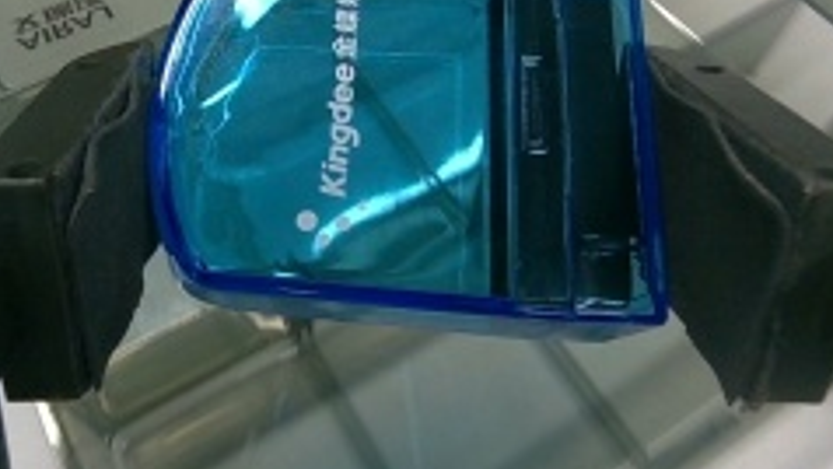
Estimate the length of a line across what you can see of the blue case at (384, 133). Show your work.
Physical span ≈ 6.2 cm
Edge pixels: (152, 133), (652, 133)
Span in the image = 652 − 152 = 500 px
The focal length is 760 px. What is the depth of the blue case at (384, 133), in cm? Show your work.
Distance from the camera = focal length × physical span / span in the image = 760 × 6.2 / 500 = 9.4 cm
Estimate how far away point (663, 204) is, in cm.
9.3
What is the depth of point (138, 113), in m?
0.093
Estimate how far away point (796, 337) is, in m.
0.076
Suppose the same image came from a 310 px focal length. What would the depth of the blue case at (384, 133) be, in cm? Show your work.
Distance from the camera = focal length × physical span / span in the image = 310 × 6.2 / 500 = 3.8 cm
